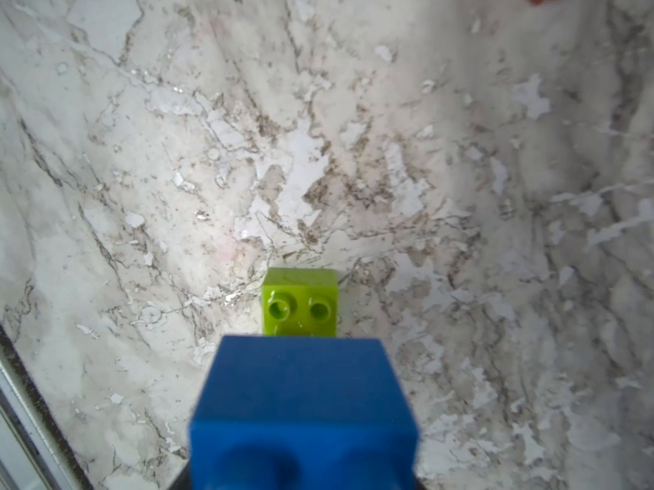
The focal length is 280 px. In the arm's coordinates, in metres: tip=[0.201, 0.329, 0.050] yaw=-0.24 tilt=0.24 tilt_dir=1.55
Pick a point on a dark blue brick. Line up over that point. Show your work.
Dark blue brick: at (303, 407)
Going straight down, the gripper lands at: (293, 330)
Error right in the image ≈ 0.004 m
Error up in the image ≈ 0.026 m (as if seen from straight overhead; perspective puts the point's pixel below the landing spot)
Image right, in the arm's axes = (cos(yaw), sin(yaw)) = (cos(-0.24), sin(-0.24)) = (0.971, -0.238)
Image up, in the arm's axes = (-sin(yaw), cos(yaw)) = (0.238, 0.971)
Move = error right · image right + error up · image up = 0.004 · (0.971, -0.238) + 0.026 · (0.238, 0.971) = (0.010, 0.024) m
Goal = tip + move = (0.201, 0.329) + (0.010, 0.024) = (0.211, 0.353) m
Length of the move = √(0.010² + 0.024²) = 0.026 m
Lined up already (within 0.02 m)? 0.026 ≥ 0.02, so no
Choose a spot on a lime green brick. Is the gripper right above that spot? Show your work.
Lime green brick: at (300, 304)
Going straight down, the gripper lands at: (293, 330)
Error right in the image ≈ 0.003 m
Error up in the image ≈ 0.024 m
Image right, in the arm's axes = (cos(yaw), sin(yaw)) = (cos(-0.24), sin(-0.24)) = (0.971, -0.238)
Image up, in the arm's axes = (-sin(yaw), cos(yaw)) = (0.238, 0.971)
Move = error right · image right + error up · image up = 0.003 · (0.971, -0.238) + 0.024 · (0.238, 0.971) = (0.009, 0.023) m
Goal = tip + move = (0.201, 0.329) + (0.009, 0.023) = (0.210, 0.352) m
Length of the move = √(0.009² + 0.023²) = 0.025 m
Lined up (within 0.02 m)? 0.025 ≥ 0.02, so no
